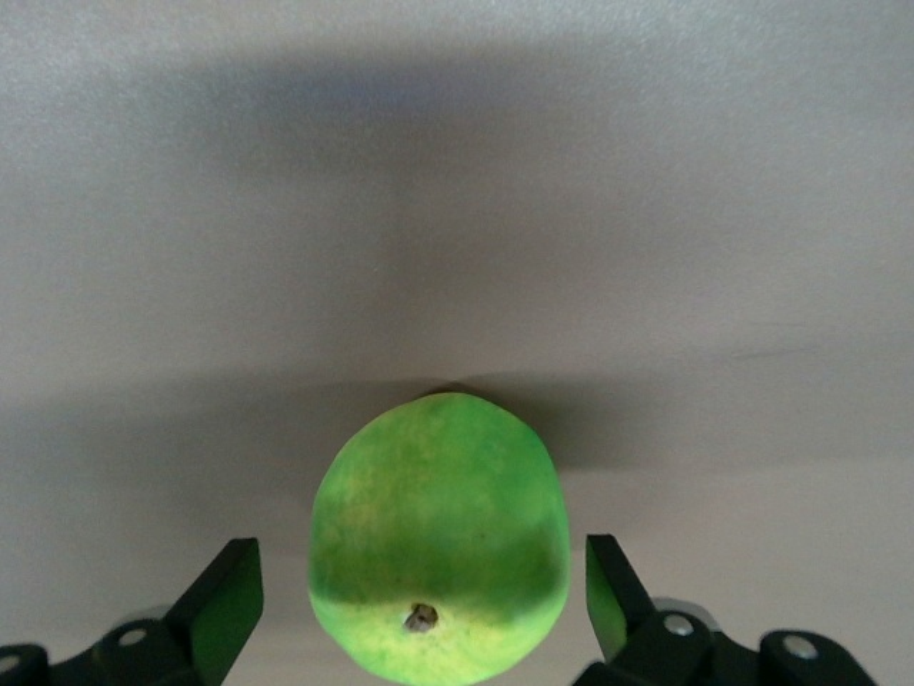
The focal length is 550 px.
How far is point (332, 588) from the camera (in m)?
0.14
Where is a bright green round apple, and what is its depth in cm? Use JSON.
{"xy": [439, 558], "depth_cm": 13.6}
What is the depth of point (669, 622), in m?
0.10
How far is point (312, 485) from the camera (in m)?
0.21
